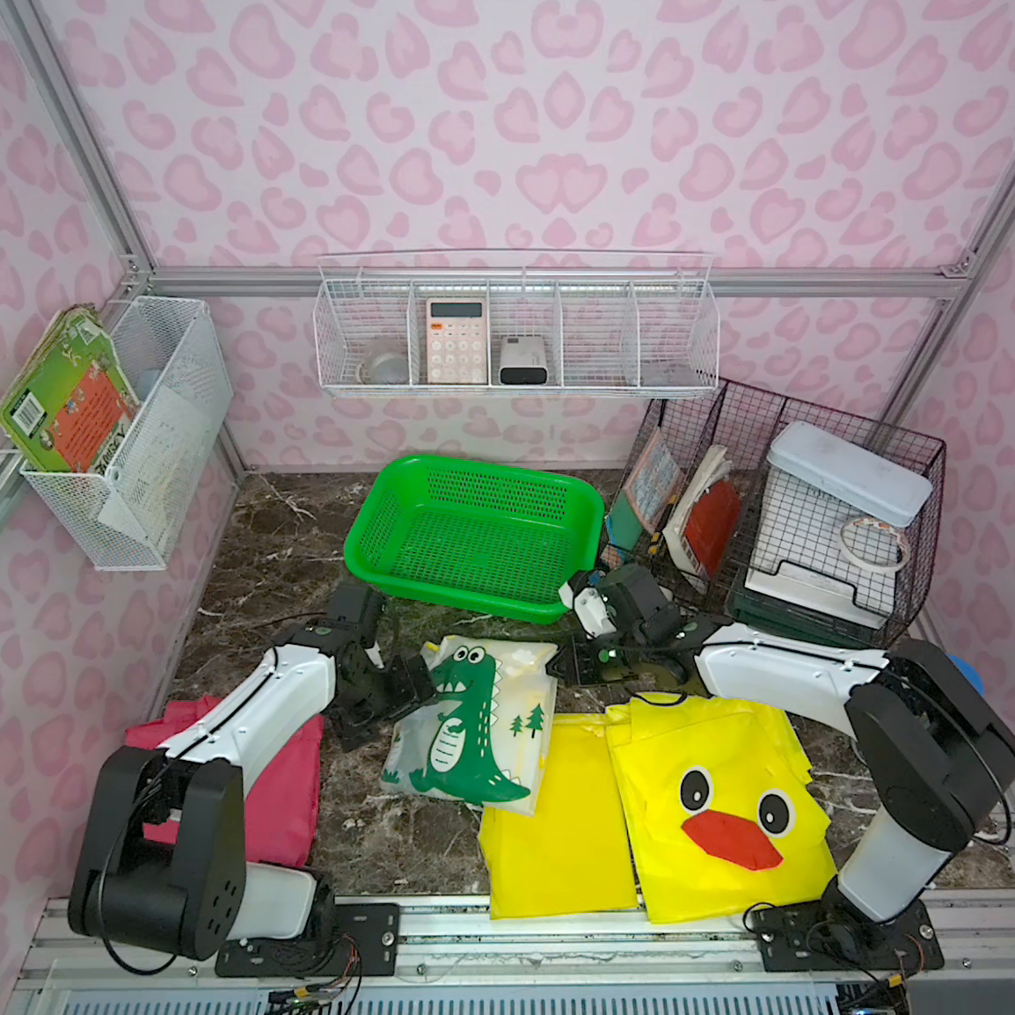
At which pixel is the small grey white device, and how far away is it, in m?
(522, 361), 0.927 m
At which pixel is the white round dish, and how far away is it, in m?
(388, 368), 0.945 m
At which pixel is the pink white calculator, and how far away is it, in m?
(457, 331), 0.954 m
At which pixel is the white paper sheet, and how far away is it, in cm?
(152, 486), 83.7 cm
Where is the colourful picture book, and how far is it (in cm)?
(653, 483), 110.5 cm
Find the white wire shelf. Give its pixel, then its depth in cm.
(424, 322), 95.0 cm
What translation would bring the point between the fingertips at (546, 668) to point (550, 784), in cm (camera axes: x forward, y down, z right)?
-5.0, 13.8, 0.2
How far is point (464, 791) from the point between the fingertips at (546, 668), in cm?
18.8
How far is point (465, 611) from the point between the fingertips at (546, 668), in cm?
19.3
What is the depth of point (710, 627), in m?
0.685
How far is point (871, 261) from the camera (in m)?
0.976
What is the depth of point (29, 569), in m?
0.765
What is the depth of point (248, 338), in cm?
106.9
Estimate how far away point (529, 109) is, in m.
0.826
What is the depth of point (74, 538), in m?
0.778
